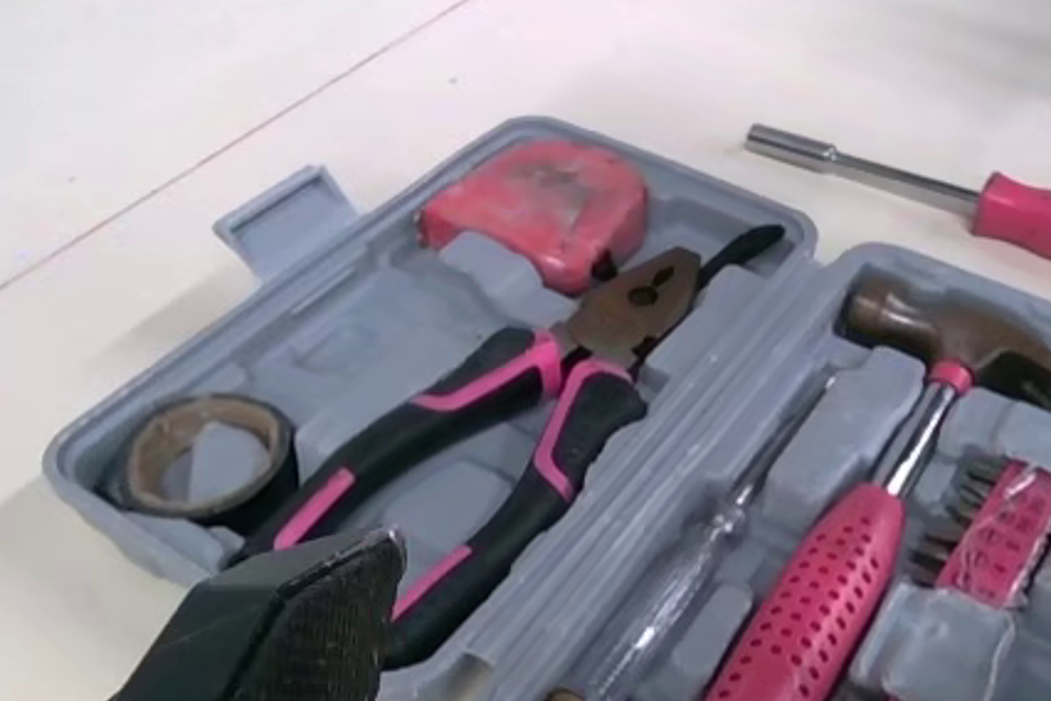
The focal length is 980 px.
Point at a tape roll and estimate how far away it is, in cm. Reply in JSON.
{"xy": [168, 435], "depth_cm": 24.6}
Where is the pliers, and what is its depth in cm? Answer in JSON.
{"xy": [581, 361], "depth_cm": 26.0}
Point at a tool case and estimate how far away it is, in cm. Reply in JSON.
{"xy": [361, 312], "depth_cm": 28.5}
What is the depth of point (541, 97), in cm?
38.4
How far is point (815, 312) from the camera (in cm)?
27.7
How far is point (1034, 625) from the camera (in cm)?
22.0
